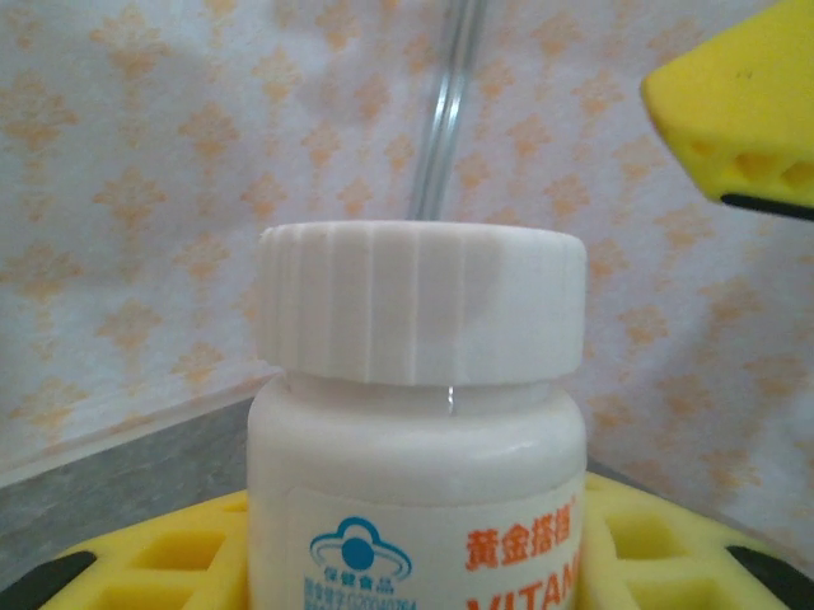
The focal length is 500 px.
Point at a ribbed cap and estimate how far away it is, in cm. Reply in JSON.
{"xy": [420, 299], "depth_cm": 5.1}
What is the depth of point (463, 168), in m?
0.71
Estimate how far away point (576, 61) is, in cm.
59.5
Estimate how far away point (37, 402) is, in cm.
43.5
